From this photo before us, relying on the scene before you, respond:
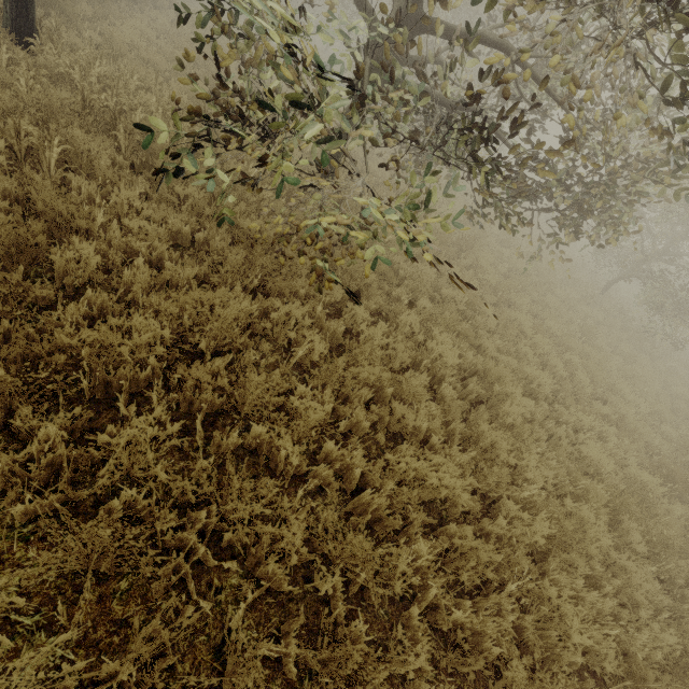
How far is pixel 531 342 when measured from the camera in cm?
782

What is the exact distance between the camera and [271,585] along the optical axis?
2.71m

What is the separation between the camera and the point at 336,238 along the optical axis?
715cm

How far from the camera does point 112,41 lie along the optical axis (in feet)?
25.1

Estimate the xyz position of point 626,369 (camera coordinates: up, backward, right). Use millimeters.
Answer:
(-726, -9883, 8076)

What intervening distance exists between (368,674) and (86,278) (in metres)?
4.42

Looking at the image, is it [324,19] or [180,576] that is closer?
[180,576]

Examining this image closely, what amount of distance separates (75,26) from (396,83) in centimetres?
864

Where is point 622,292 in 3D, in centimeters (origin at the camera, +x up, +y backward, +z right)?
(323, -2134, 1724)

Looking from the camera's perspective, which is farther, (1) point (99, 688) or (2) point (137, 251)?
(2) point (137, 251)

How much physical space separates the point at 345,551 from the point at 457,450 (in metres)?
2.01

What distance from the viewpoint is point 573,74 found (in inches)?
104

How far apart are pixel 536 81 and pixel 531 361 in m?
4.99

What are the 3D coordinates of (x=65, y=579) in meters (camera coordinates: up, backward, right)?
(-1.53, -2.24, -1.82)

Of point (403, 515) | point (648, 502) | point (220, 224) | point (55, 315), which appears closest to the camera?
point (55, 315)

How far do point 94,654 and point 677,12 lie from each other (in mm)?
6012

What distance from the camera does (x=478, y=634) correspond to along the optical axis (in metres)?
3.10

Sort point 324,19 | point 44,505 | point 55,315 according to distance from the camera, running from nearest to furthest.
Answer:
1. point 44,505
2. point 55,315
3. point 324,19

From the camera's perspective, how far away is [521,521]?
412 cm

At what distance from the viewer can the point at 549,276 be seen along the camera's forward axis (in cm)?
1300

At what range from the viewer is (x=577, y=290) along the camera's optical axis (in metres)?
14.4

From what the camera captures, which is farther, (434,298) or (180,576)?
(434,298)

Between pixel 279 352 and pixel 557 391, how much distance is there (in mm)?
6304
